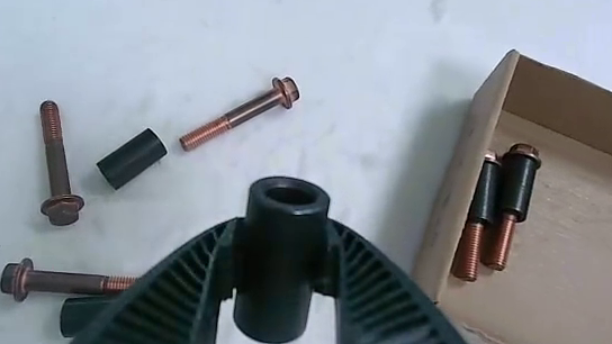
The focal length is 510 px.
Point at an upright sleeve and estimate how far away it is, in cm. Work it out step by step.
Pixel: (284, 288)
Edge pixels: (270, 342), (294, 178)
Size in pixels = sqrt((294 - 270)^2 + (342 - 178)^2) = 166 px
True size ≈ 4.4 cm
Depth = focal length * true size / size in pixels = 510 * 4.4 / 166 = 13.5 cm
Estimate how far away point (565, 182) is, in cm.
31.9
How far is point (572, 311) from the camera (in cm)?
27.9
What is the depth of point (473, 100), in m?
0.346
